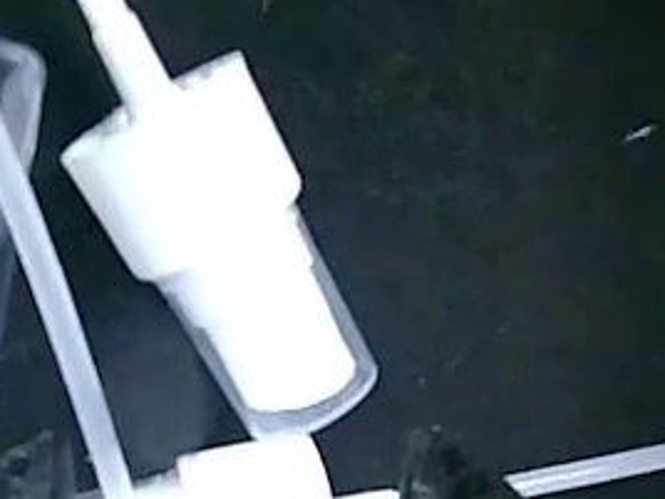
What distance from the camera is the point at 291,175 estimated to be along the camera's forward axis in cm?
12.7

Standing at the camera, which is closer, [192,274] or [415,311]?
[192,274]

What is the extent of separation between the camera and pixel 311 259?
0.433ft

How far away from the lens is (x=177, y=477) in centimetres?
13.3

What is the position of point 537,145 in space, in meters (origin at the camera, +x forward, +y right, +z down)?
(0.148, 0.025, -0.013)

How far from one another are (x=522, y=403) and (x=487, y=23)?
0.049m

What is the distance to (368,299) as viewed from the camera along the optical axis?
147 mm

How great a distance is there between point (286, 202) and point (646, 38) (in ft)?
0.173

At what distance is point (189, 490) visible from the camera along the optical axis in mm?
131

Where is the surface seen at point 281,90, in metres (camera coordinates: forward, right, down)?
(0.141, -0.006, -0.020)

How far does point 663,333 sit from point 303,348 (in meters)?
0.052

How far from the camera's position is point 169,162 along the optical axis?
12.2 cm

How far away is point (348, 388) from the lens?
0.132 meters

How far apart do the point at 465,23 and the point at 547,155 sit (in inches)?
0.77

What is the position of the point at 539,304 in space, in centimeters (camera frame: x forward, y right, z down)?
(15.1, 2.6, 0.7)

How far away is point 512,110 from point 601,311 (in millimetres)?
29

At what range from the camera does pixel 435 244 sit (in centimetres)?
14.7

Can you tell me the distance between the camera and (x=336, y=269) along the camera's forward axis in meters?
0.145

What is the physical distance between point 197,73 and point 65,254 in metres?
0.028

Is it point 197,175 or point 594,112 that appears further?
point 594,112
